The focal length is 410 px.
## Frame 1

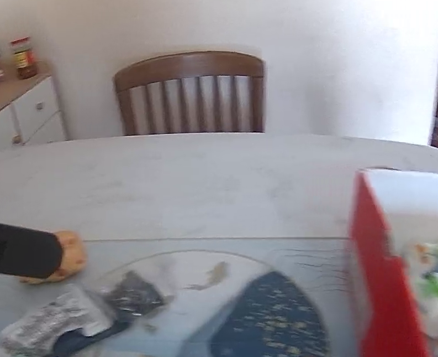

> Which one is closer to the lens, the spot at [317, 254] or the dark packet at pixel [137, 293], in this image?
dark packet at pixel [137, 293]
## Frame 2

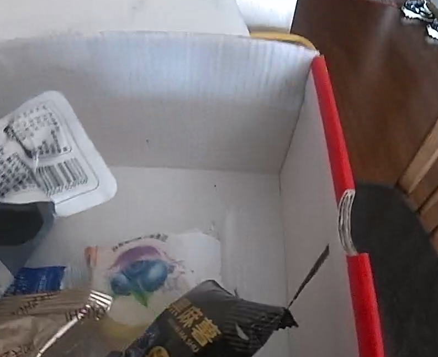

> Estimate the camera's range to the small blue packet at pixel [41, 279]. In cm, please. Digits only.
21.2
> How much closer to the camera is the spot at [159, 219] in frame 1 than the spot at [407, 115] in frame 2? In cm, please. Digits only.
109.7
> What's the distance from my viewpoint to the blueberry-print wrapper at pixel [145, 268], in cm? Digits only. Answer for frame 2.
19.4
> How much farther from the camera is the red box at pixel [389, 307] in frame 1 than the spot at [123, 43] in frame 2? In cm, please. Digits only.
3.7
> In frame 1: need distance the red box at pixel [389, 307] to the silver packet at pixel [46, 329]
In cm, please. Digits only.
27.7
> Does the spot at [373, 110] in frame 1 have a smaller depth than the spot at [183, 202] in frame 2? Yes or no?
No
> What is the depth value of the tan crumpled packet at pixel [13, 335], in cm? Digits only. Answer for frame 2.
16.7
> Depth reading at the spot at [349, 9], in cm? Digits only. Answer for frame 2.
207.9
